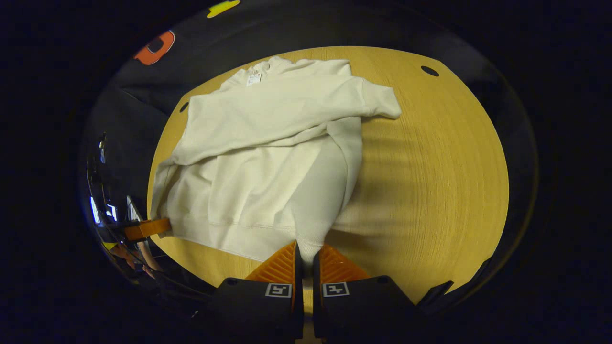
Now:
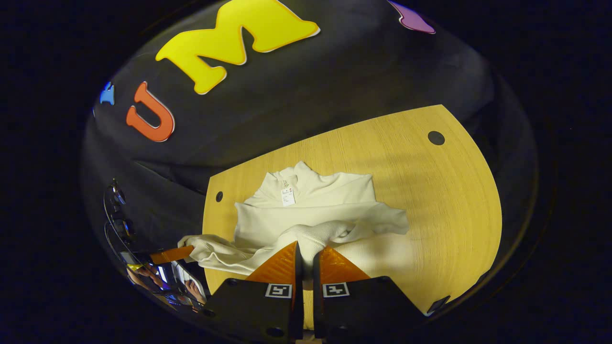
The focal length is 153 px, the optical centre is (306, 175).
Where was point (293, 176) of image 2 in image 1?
[265, 65]
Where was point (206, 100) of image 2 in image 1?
out of view
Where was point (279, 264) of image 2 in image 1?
on the gripper
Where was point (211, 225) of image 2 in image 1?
[166, 134]
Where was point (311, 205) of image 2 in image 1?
[277, 83]
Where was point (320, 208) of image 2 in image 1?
[287, 84]
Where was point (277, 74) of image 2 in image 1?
out of view
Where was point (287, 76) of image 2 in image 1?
out of view
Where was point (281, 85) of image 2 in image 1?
out of view
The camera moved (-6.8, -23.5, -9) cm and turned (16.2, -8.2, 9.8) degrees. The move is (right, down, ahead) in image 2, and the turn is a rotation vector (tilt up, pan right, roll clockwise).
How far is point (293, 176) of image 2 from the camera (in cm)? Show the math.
Match in image 1: (265, 65)
Lens distortion: too large to triangulate
Depth by eye ≈ 50.9 cm
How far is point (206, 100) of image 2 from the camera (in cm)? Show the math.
Match in image 1: out of view, so can't triangulate
Depth by eye ≈ 32.0 cm
